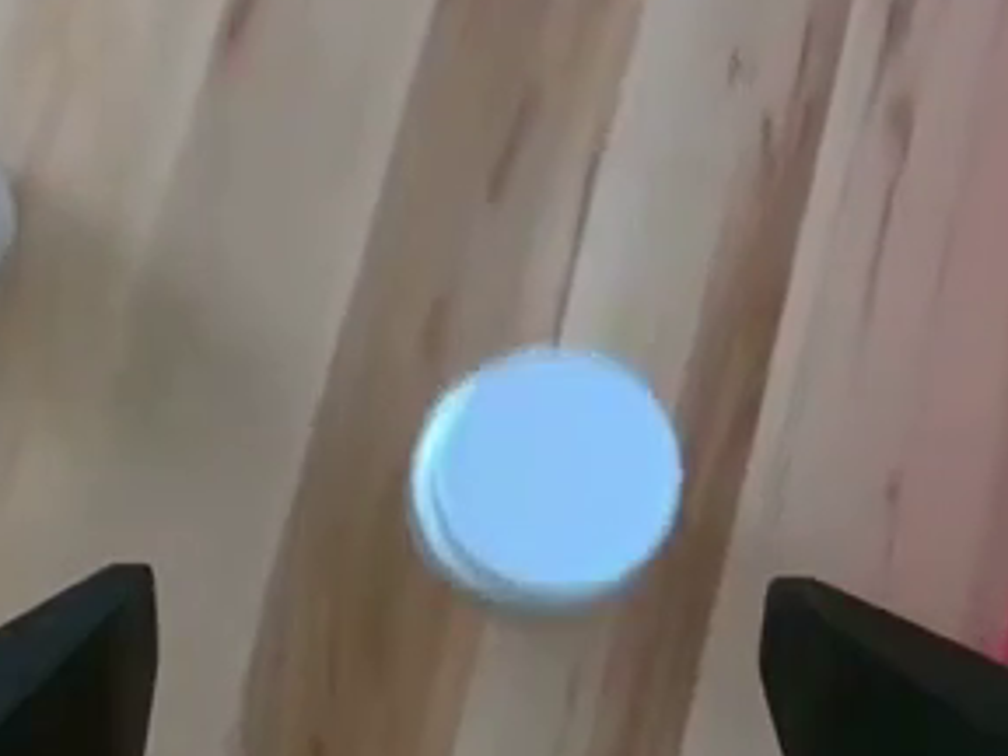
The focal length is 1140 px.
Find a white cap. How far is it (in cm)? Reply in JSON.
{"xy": [551, 474], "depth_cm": 16.1}
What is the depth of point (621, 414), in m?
0.163
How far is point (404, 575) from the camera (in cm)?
22.9
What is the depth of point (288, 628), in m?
0.227
